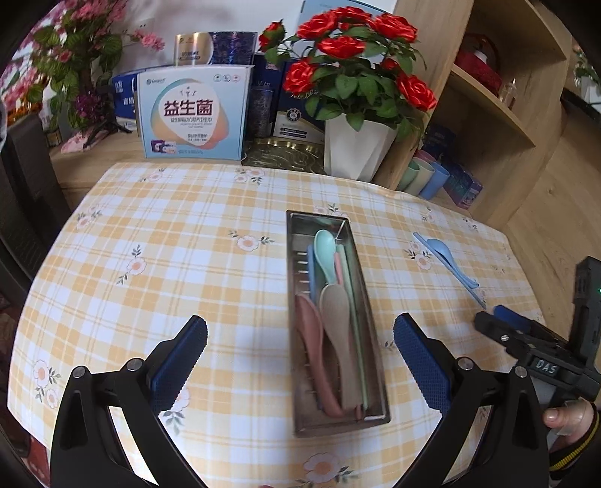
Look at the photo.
What is the depth value of pixel (339, 233)? I need it in inches.
14.0 inches.

What is the depth value of pixel (352, 150)? I need it in inches.
17.4 inches.

What is the depth value of pixel (410, 204)? I need it in inches.
19.7 inches.

